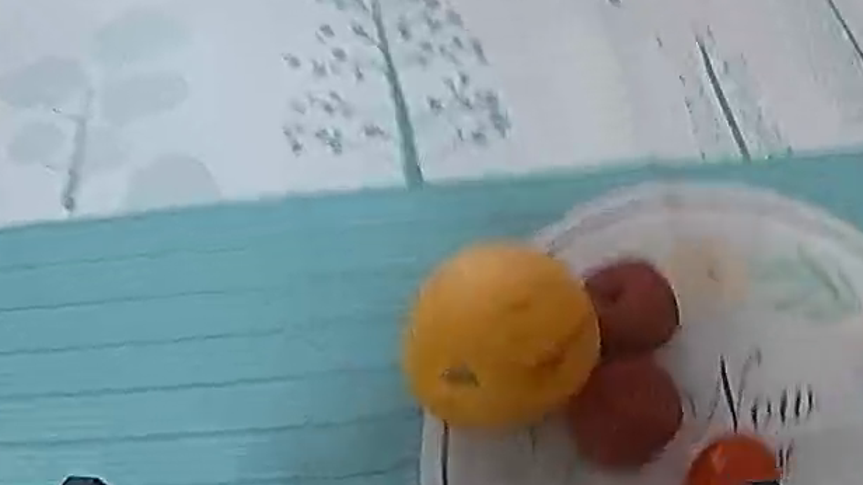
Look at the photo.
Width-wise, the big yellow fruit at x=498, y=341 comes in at 5.4 cm.
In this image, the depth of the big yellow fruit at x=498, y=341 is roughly 22.0 cm.
